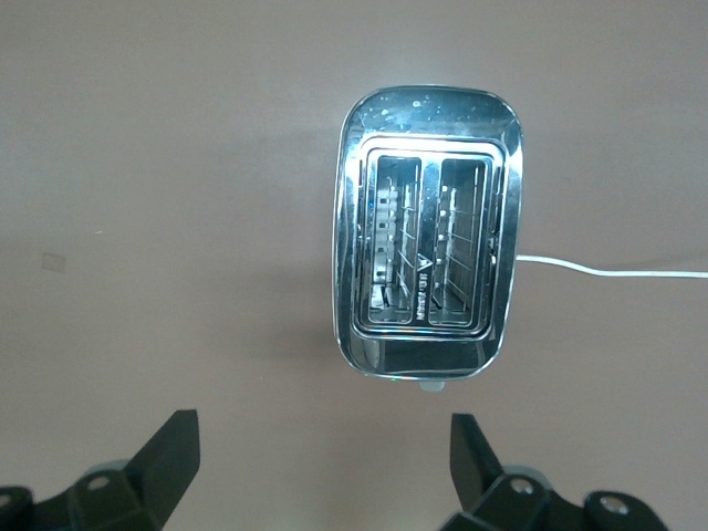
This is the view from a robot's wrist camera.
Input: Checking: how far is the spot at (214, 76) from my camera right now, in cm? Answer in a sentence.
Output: The distance from the camera to the spot at (214, 76) is 50.6 cm.
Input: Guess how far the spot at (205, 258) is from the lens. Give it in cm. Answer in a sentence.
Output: The estimated depth of the spot at (205, 258) from the camera is 54.2 cm.
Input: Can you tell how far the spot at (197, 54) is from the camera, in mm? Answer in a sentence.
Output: From the lens, the spot at (197, 54) is about 502 mm away.
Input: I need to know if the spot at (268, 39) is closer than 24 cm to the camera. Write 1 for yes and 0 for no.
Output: 0
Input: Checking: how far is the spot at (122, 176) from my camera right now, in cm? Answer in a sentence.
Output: The z-distance from the camera to the spot at (122, 176) is 52.5 cm.
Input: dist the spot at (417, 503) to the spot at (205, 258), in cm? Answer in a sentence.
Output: From the spot at (417, 503) to the spot at (205, 258) it is 44.8 cm.
